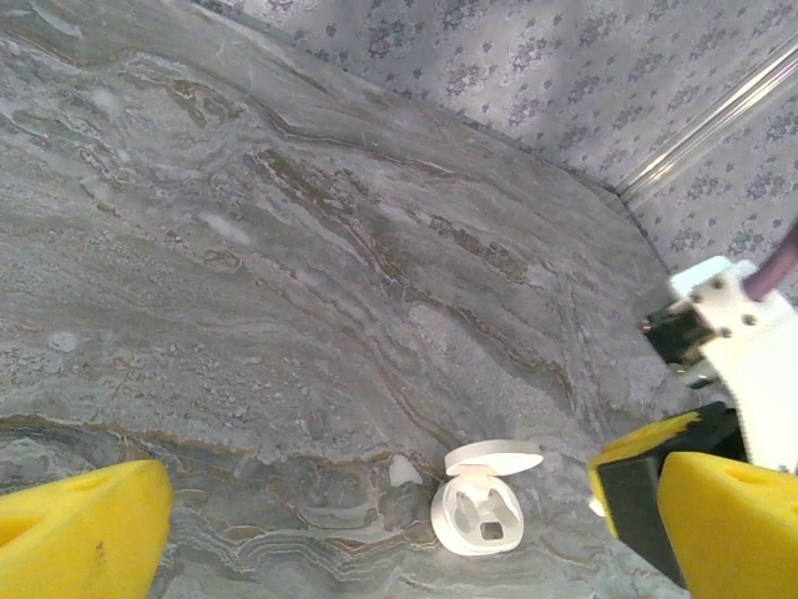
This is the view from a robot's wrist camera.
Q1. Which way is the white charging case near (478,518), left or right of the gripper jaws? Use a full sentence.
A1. Relative to my fingers, the white charging case near (478,518) is on my right.

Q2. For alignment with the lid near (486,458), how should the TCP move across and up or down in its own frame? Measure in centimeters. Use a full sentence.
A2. The alignment correction needed for the lid near (486,458) in the gripper frame is 4.0 cm to the right and 11.5 cm down.

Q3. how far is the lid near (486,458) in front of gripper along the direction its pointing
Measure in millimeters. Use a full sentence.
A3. Projected onto the approach axis, the distance from the fingertips to the lid near (486,458) comes to 129 mm.

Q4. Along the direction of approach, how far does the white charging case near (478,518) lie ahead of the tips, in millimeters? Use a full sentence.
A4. Looking down the gripper's axis, the fingertips are behind the white charging case near (478,518) by 120 mm.

